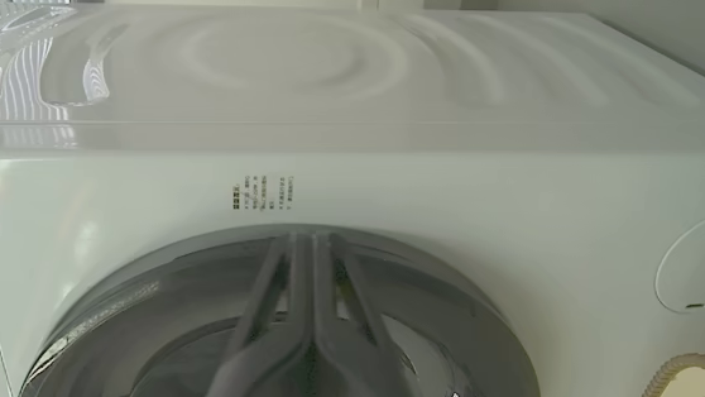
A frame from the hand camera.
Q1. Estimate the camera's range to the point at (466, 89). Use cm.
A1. about 61.0 centimetres

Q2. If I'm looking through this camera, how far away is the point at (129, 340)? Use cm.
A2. about 48.8 centimetres

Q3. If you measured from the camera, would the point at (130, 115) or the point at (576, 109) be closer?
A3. the point at (130, 115)

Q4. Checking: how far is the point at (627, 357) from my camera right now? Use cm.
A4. about 62.0 centimetres

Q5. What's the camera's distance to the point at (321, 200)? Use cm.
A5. about 48.6 centimetres

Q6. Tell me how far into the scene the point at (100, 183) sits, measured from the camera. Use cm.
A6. about 44.9 centimetres

